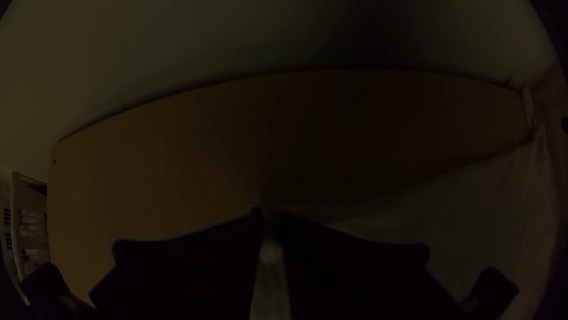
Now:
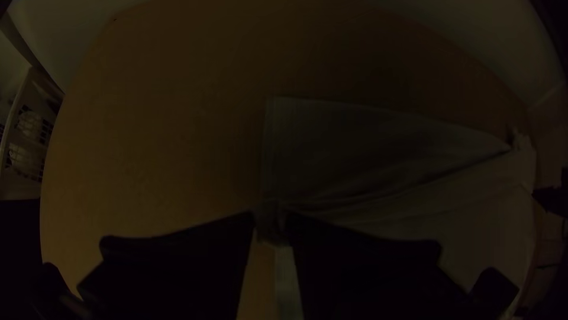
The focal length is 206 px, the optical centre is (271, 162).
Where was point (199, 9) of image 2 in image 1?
[121, 169]
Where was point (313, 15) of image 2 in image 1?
[289, 160]
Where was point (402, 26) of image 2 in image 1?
[436, 98]
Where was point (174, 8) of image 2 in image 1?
[97, 157]
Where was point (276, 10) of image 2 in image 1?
[222, 165]
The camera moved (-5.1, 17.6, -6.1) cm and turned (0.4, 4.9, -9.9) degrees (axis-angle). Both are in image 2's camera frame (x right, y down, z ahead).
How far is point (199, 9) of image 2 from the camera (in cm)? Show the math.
In image 1: (121, 169)
Lens distortion: too large to triangulate
Estimated depth ≈ 19.3 cm
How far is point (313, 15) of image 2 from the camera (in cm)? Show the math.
In image 1: (289, 160)
Lens distortion: too large to triangulate
Estimated depth ≈ 19.5 cm
